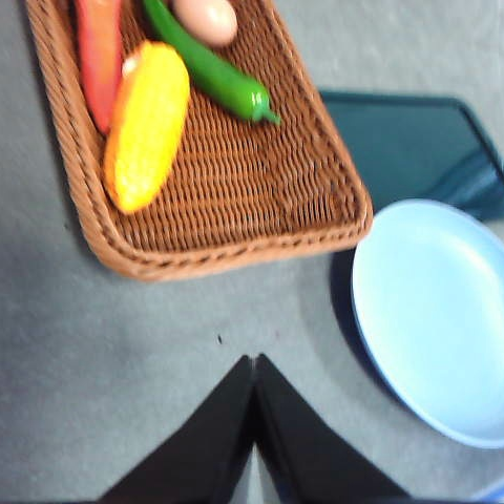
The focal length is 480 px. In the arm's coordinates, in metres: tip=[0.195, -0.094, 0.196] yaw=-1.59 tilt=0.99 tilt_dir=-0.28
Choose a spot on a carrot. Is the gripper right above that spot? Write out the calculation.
Carrot: pixel (99, 54)
Going straight down, the gripper lands at: (141, 476)
Gap right in the picture ≈ -0.072 m
Gap up in the picture ≈ 0.255 m
Picture right, in the arm's axes = (cos(yaw), sin(yaw)) = (cos(-1.59), sin(-1.59)) = (-0.019, -1.000)
Picture up, in the arm's axes = (-sin(yaw), cos(yaw)) = (1.000, -0.019)
Move = gap right · picture right + gap up · picture up = -0.072 · (-0.019, -1.000) + 0.255 · (1.000, -0.019) = (0.256, 0.067) m
Target = tip + move = (0.195, -0.094) + (0.256, 0.067) = (0.451, -0.027) m
Distance to move = √(0.256² + 0.067²) = 0.265 m
Lined up (within 0.02 m)? 0.265 ≥ 0.02, so no
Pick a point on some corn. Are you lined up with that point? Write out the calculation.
Corn: pixel (145, 125)
Going straight down, the gripper lands at: (141, 476)
Gap right in the picture ≈ -0.034 m
Gap up in the picture ≈ 0.190 m
Picture right, in the arm's axes = (cos(yaw), sin(yaw)) = (cos(-1.59), sin(-1.59)) = (-0.019, -1.000)
Picture up, in the arm's axes = (-sin(yaw), cos(yaw)) = (1.000, -0.019)
Move = gap right · picture right + gap up · picture up = -0.034 · (-0.019, -1.000) + 0.190 · (1.000, -0.019) = (0.191, 0.030) m
Target = tip + move = (0.195, -0.094) + (0.191, 0.030) = (0.386, -0.064) m
Distance to move = √(0.191² + 0.030²) = 0.193 m
Lined up (within 0.02 m)? 0.193 ≥ 0.02, so no
